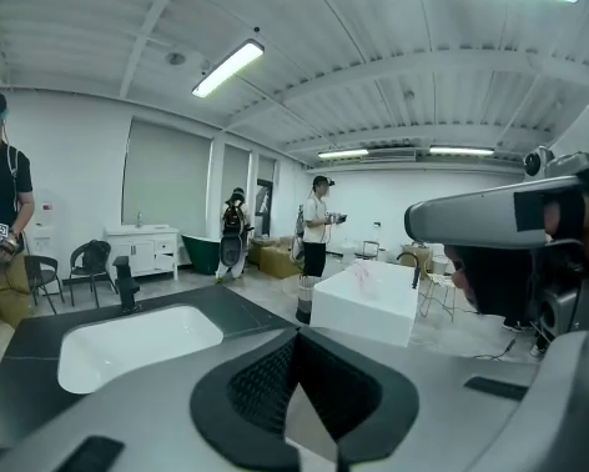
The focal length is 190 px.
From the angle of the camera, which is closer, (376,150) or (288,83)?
(288,83)

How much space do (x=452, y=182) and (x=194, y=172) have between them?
5.624 metres

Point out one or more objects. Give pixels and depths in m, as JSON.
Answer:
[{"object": "basin", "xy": [134, 342], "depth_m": 0.428}]

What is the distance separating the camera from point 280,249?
3.365m

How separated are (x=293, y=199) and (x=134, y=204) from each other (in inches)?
155.78

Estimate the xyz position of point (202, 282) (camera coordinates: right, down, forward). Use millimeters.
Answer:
(-1382, 708, 2630)

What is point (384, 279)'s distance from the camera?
1.690 m

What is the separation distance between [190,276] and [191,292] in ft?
8.131

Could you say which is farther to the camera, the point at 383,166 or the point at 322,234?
the point at 383,166

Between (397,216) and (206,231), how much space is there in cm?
447.1

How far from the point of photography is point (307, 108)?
2758 mm

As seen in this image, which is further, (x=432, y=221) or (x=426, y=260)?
(x=426, y=260)

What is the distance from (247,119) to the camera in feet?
9.427

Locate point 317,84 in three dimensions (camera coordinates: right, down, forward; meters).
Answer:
(0.294, -1.923, 1.998)

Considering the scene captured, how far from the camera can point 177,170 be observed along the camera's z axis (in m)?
2.932

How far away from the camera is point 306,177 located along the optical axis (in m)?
5.749

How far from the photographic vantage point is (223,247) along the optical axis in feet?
8.527

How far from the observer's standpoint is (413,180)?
13.569ft
